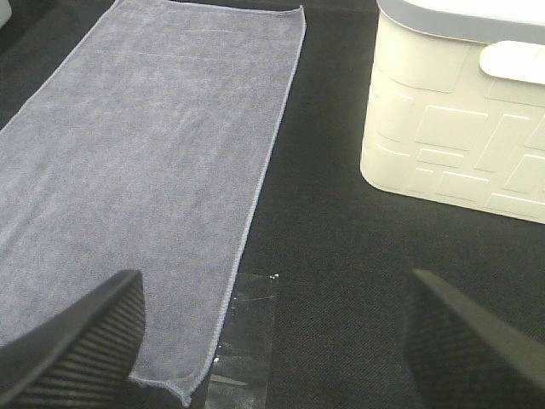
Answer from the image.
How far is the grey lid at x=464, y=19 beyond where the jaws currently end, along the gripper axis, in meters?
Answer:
Approximately 0.198 m.
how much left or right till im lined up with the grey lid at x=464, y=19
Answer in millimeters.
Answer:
129 mm right.
